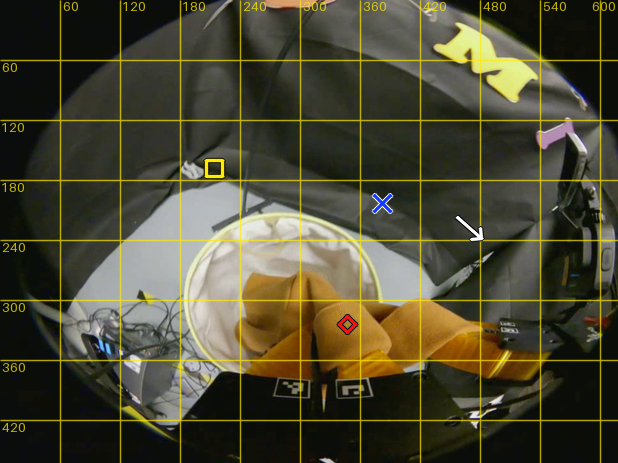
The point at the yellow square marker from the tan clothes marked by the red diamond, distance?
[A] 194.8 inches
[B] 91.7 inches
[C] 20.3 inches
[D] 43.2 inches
[D]
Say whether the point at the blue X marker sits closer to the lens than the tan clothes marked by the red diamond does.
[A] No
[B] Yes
[A]
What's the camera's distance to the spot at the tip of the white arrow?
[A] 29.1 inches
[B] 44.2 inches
[A]
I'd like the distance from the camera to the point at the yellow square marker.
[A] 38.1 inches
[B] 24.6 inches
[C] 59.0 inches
[A]
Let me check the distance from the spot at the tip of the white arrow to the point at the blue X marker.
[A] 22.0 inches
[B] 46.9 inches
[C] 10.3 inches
[A]
